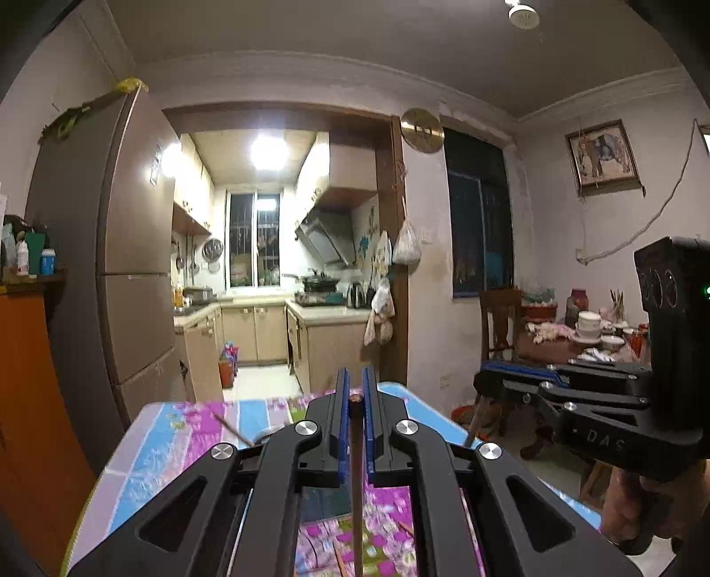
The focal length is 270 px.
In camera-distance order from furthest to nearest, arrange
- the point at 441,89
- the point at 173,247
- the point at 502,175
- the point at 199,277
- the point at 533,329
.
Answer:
the point at 199,277, the point at 173,247, the point at 502,175, the point at 441,89, the point at 533,329

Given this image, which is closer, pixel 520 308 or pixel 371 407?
pixel 371 407

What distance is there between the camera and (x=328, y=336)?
176.9 centimetres

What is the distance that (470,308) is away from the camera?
181.8 cm

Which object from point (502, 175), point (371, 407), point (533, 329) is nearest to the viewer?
point (371, 407)

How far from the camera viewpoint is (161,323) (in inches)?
38.05

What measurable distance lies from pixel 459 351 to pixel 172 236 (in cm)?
299.8

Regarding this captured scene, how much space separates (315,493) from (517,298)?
2.054m

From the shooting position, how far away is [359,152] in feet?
5.680

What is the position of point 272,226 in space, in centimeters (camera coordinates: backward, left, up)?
(-351.5, 110.6, 103.8)

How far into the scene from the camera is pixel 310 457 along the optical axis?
0.232ft

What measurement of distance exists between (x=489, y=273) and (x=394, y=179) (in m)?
1.079

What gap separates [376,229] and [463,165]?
2.867 feet

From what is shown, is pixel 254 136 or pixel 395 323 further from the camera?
pixel 254 136

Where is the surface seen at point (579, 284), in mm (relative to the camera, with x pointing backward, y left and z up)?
(-1583, -1747, 140)

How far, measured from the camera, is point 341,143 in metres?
1.681

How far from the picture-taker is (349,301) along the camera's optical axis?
215.2 cm

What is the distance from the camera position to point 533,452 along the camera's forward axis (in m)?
1.191

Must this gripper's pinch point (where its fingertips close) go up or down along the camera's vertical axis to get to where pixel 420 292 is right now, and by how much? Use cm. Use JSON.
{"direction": "up", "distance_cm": 9.7}

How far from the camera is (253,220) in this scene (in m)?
3.393

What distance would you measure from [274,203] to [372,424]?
3.821 metres

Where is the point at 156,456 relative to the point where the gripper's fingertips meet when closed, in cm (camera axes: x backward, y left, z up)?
(-24.7, 39.7, -27.5)

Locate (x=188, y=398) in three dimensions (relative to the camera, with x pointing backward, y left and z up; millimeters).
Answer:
(-1506, 1108, -645)

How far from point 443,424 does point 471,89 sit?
2.289 metres

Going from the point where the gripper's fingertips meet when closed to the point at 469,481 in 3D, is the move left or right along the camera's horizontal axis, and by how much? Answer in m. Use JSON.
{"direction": "right", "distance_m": 0.034}

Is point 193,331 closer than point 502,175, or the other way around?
point 193,331

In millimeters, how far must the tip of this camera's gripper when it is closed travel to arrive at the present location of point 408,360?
1594
